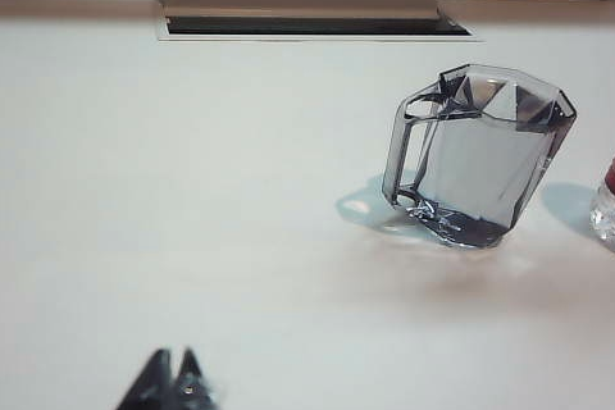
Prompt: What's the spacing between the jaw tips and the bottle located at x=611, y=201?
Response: 41cm.

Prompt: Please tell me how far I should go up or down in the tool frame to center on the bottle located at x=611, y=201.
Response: 15cm down.

